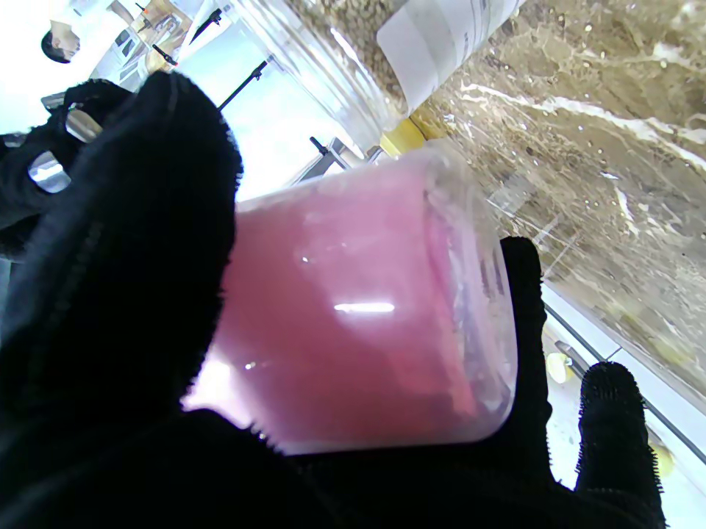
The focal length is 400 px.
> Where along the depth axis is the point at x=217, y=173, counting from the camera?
7.0 cm
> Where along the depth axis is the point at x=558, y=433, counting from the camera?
54.6 cm
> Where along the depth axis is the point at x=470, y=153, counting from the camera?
36.2 cm
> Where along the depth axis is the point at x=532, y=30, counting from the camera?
16.5 cm
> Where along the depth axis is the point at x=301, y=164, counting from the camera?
102.9 cm
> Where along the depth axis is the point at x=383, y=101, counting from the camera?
12.5 cm
